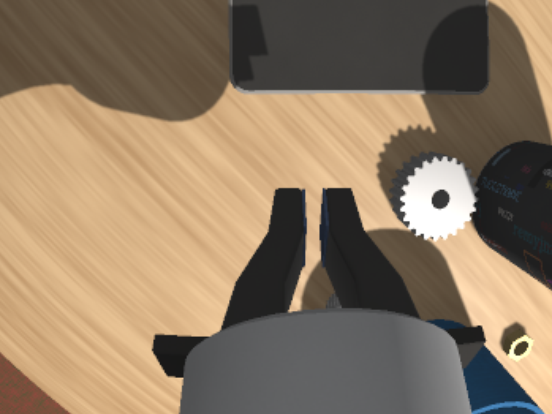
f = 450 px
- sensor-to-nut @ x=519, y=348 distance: 11.3 inches.
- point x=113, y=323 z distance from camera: 10.6 inches.
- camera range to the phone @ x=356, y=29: 8.8 inches.
